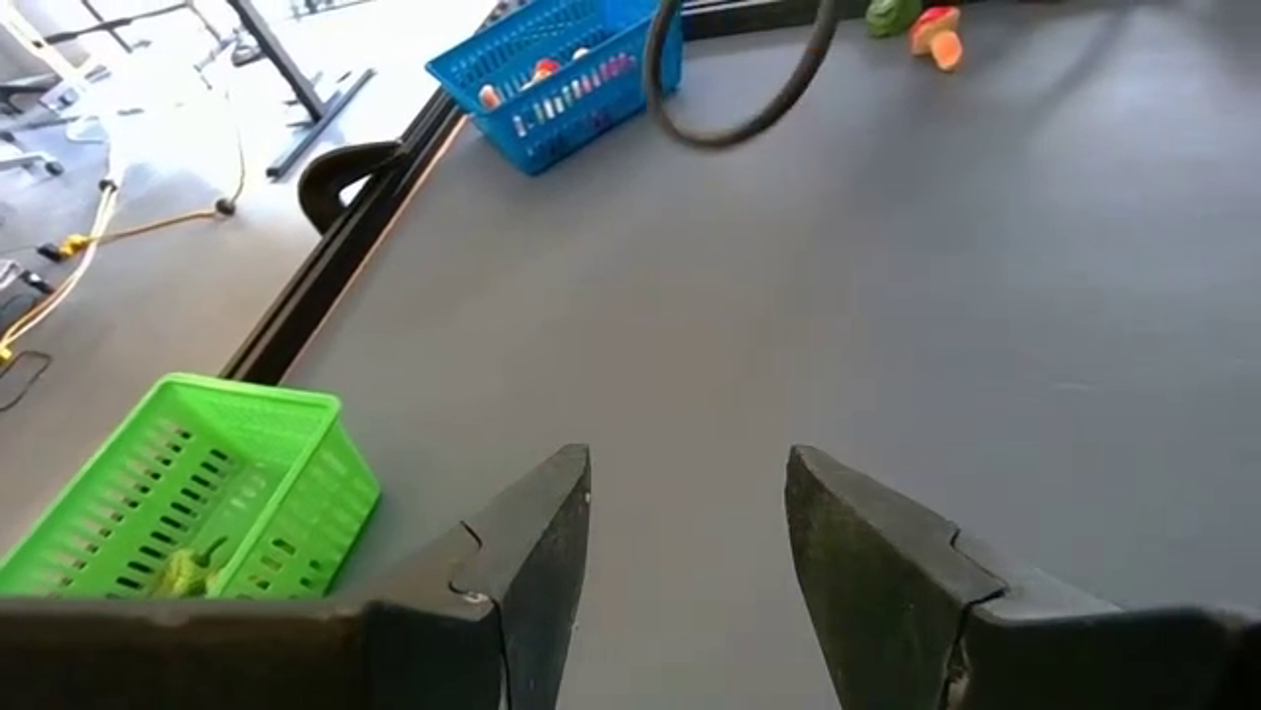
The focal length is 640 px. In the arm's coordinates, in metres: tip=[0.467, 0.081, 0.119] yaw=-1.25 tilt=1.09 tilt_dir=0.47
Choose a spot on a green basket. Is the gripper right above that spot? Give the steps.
Green basket: pixel (198, 490)
Spot straight below the gripper: (780, 672)
Gap right in the image ≈ -0.258 m
Gap up in the image ≈ 0.093 m
Image right, in the arm's axes = (cos(yaw), sin(yaw)) = (cos(-1.25), sin(-1.25)) = (0.315, -0.949)
Image up, in the arm's axes = (-sin(yaw), cos(yaw)) = (0.949, 0.315)
Move = gap right · image right + gap up · image up = -0.258 · (0.315, -0.949) + 0.093 · (0.949, 0.315) = (0.007, 0.274) m
Target = tip + move = (0.467, 0.081) + (0.007, 0.274) = (0.474, 0.355) m
Distance to move = √(0.007² + 0.274²) = 0.274 m
Lined up (within 0.02 m)? 0.274 ≥ 0.02, so no
